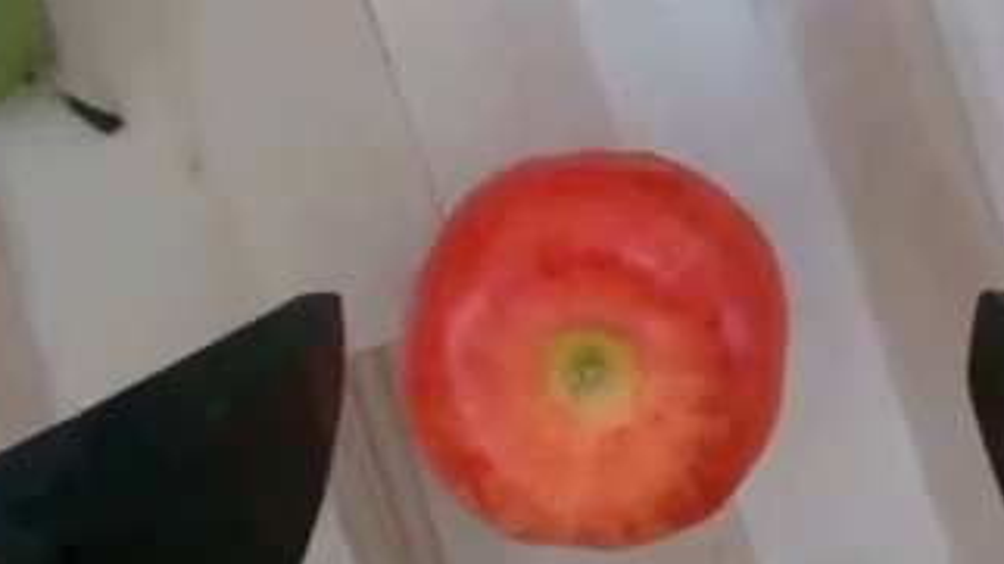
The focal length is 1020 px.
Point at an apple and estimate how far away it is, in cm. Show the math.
Pixel: (593, 344)
Opposite edges: (593, 151), (593, 546)
Apparent size = 546 - 151 = 395 px
Real size ~ 6.9 cm
Distance = focal length * real size / apparent size = 1020 * 6.9 / 395 = 17.8 cm
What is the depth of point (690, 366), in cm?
16.8
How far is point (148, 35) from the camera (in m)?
0.229
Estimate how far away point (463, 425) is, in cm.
17.2
